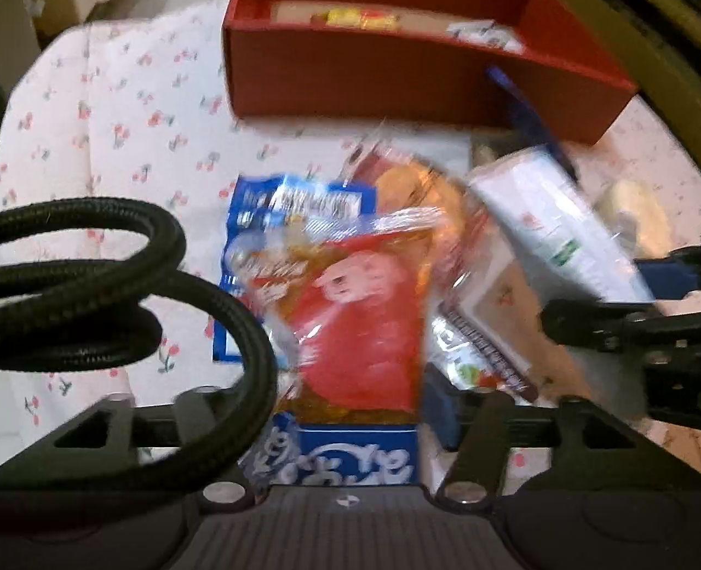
Where in the image do you see a red-and-orange packet, and how far from the camera (in cm)?
Answer: (360, 325), 13.2 cm
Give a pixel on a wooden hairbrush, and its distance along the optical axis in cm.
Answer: I'd need a view that shows the wooden hairbrush, and this one doesn't.
Find a blue packet and give the pixel.
Answer: (294, 204)
please estimate depth for point (10, 402)
Answer: Depth: 13.9 cm.
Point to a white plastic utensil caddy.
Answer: No white plastic utensil caddy in view, so I can't say.
What depth does the camera see point (529, 92) at?
Answer: Around 23.0 cm.
